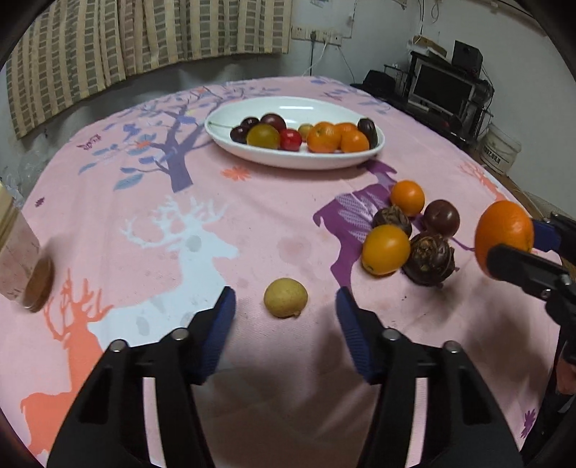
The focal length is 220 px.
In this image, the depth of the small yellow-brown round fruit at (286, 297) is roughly 128 mm.
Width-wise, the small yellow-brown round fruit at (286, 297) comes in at 26 mm.
